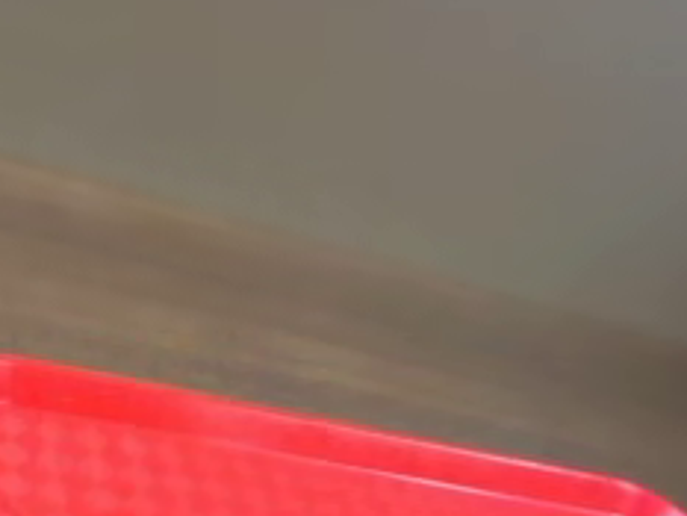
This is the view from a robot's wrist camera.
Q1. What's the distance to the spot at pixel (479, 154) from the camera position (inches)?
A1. approximately 27.0 inches

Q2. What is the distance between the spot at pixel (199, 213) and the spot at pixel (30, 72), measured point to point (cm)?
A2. approximately 14.3 centimetres

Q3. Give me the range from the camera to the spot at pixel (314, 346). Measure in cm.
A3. approximately 54.3 centimetres

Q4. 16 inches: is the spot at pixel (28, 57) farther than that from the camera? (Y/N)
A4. Y

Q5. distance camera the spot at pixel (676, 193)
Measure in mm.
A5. approximately 751 millimetres

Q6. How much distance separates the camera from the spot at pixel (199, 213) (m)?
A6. approximately 0.632 metres

